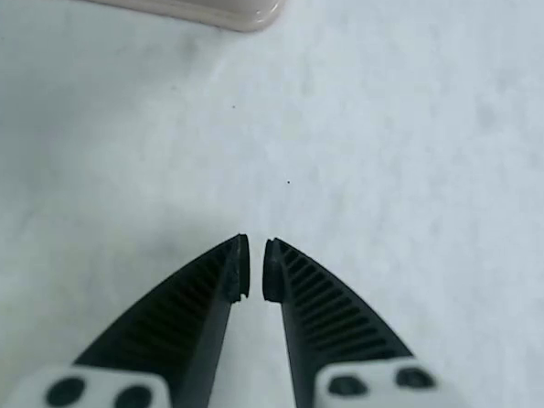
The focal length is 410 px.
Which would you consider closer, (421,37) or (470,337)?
(470,337)

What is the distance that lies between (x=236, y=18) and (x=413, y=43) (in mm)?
83

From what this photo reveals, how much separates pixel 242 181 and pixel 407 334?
8.6 centimetres

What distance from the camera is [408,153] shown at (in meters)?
0.173

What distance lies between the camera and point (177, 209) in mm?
166

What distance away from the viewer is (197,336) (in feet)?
0.301

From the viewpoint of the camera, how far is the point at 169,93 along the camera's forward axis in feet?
0.598

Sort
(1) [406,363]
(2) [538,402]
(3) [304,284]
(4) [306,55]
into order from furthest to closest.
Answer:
(4) [306,55]
(2) [538,402]
(3) [304,284]
(1) [406,363]

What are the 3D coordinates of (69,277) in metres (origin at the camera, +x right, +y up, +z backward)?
(-0.077, -0.028, -0.158)

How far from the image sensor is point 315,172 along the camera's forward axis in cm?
17.1

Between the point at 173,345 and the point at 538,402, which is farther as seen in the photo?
the point at 538,402

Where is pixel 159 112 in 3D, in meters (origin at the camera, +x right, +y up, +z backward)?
(-0.049, 0.040, -0.180)

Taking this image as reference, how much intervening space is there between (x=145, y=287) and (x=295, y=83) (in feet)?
0.351

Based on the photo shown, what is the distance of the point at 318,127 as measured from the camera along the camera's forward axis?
177 millimetres

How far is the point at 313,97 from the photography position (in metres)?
0.182

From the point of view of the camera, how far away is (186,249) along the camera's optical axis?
0.161 m

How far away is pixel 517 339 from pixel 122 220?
0.156 m

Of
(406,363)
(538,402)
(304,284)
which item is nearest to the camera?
(406,363)

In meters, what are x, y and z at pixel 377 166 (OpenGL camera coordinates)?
(0.044, 0.016, -0.171)

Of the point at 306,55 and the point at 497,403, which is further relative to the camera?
the point at 306,55

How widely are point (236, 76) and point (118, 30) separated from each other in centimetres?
6.1

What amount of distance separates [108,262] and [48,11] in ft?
0.417

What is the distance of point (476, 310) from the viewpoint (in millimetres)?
153
